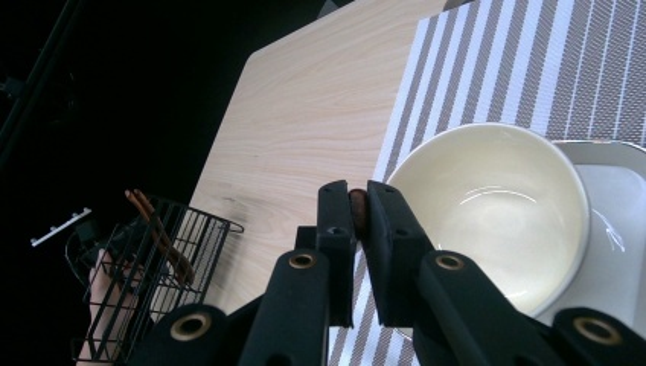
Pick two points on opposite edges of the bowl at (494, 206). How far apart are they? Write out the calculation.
Physical size ≈ 10.8 cm
Opposite edges: (424, 143), (580, 259)
Size in pixels = √((580 − 424)² + (259 − 143)²) = 194 px
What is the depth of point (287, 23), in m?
1.463
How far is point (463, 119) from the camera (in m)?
0.288
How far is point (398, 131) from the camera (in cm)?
34.0
